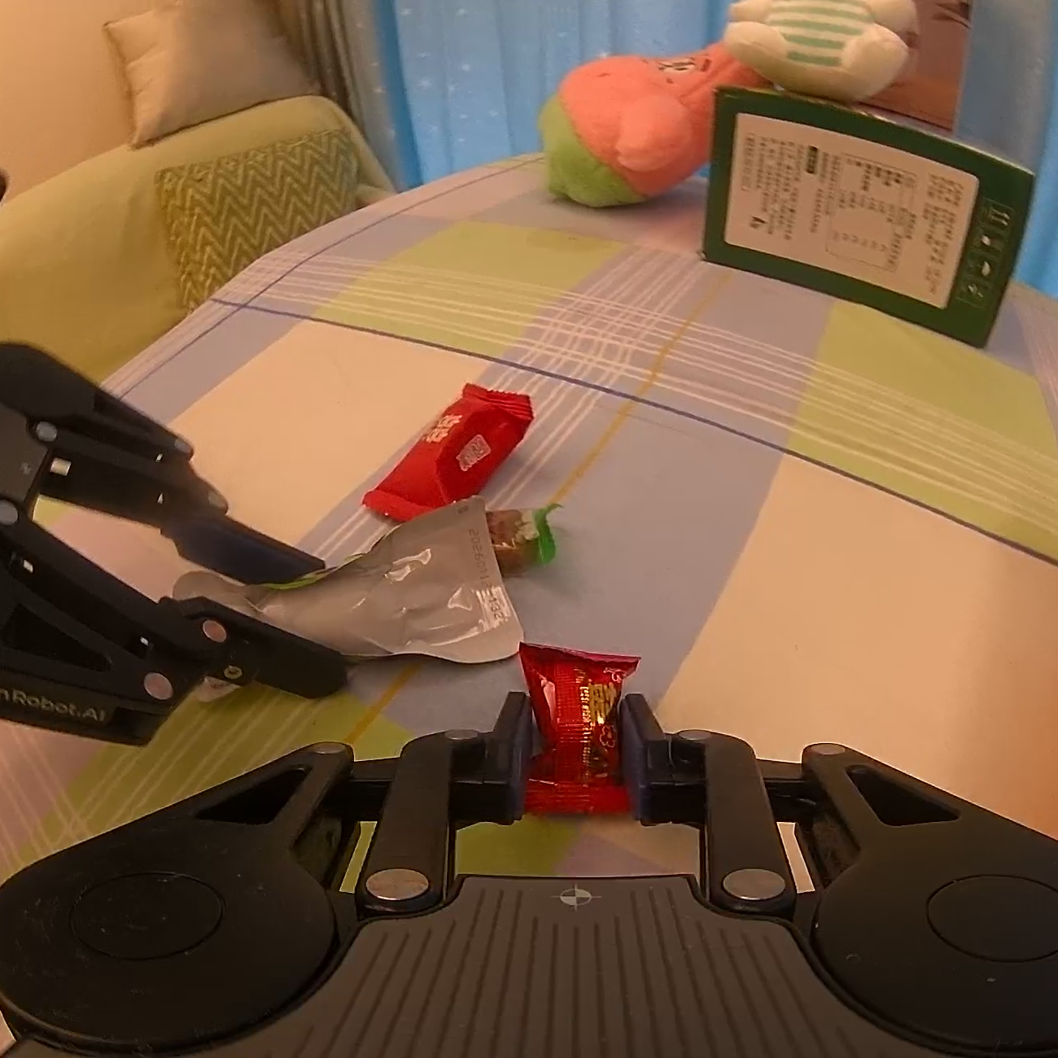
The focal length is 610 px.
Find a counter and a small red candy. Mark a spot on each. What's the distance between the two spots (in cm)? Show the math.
Counter: pixel (861, 562), depth ≈ 20.9 cm
Small red candy: pixel (579, 728), depth ≈ 14.2 cm
Gap across the image ≈ 11.3 cm
Depth gap = 20.9 - 14.2 = 6.7 cm
Straight-line distance = sqrt(gap across the image^2 + depth gap^2) = sqrt(11.3^2 + 6.7^2) = 13.1 cm
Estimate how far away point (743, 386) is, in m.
0.278
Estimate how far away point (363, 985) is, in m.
0.040
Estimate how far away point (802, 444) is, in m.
0.250
